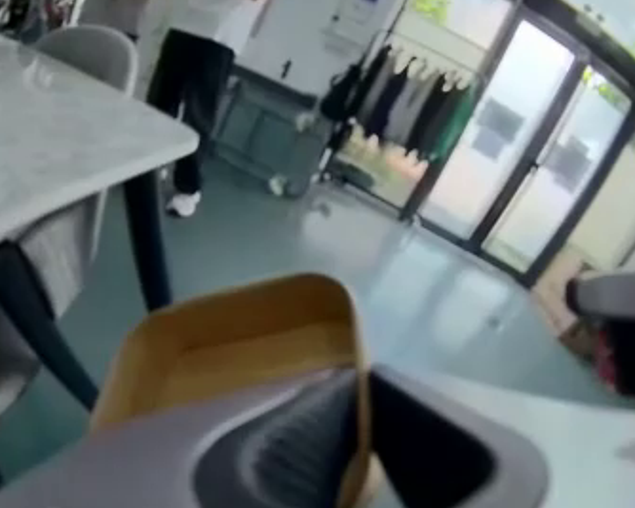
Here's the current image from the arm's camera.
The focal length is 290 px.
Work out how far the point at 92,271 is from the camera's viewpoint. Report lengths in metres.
0.912 metres
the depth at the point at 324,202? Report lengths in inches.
92.4 inches
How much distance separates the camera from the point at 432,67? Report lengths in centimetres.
190.8 centimetres
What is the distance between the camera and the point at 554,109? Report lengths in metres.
1.947 metres
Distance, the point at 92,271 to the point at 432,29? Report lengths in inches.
117.7 inches
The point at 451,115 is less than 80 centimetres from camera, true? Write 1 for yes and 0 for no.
0
